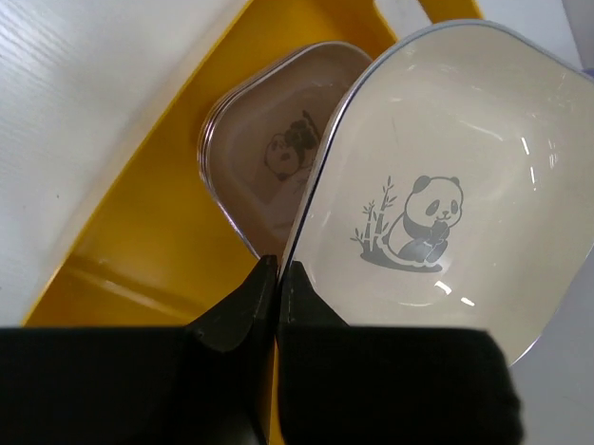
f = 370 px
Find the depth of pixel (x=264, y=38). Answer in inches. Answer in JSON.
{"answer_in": 10}
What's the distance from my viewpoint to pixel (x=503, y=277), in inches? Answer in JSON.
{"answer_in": 8}
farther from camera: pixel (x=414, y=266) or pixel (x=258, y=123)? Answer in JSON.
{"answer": "pixel (x=258, y=123)"}
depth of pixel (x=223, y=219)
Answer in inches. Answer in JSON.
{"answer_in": 12}
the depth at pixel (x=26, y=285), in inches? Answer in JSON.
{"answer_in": 10}
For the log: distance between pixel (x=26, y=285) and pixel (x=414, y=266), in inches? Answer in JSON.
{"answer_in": 10}
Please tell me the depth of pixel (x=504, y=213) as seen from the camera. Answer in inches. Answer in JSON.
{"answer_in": 7}
